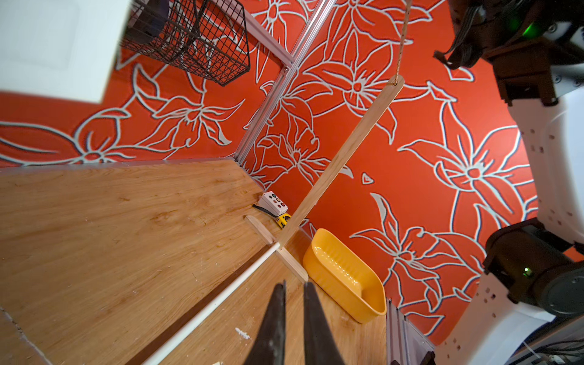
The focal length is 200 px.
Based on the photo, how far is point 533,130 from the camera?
0.238 meters

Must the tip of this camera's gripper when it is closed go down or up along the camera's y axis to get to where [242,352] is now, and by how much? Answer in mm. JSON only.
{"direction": "down", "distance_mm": 209}

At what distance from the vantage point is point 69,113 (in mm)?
356

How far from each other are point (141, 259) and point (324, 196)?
21.64 inches

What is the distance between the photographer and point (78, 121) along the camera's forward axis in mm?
372

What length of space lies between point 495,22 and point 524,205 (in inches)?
23.68

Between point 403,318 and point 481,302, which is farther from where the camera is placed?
point 403,318

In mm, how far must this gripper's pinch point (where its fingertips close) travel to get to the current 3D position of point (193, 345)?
301

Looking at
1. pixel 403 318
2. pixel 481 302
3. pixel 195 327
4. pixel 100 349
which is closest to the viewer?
pixel 100 349

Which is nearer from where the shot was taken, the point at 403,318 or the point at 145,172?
the point at 145,172

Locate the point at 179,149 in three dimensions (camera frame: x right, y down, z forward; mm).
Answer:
(-338, -73, 598)

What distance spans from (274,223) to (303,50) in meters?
0.551

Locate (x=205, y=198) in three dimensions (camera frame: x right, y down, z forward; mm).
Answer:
(-234, 52, 533)

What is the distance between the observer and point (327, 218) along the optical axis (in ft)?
2.468

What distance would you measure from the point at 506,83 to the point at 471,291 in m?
0.615

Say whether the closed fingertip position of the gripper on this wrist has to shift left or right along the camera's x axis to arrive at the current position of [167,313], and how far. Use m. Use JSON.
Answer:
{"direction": "left", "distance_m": 0.190}

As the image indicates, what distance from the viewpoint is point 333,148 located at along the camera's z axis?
0.715 meters

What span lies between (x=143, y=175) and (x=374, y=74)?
68.4cm

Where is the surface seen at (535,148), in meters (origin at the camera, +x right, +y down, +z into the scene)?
(0.286, -0.031, 0.243)

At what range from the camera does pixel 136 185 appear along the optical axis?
0.437m

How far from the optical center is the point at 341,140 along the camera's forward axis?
700mm

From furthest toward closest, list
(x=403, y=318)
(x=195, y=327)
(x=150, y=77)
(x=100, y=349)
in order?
(x=403, y=318) > (x=150, y=77) > (x=195, y=327) > (x=100, y=349)

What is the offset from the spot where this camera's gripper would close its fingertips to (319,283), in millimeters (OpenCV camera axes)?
(63, 209, 433)

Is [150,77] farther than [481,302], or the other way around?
[150,77]

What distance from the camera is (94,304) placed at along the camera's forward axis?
0.262 m

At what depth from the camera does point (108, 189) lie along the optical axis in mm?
392

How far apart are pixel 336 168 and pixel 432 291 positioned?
0.532 m
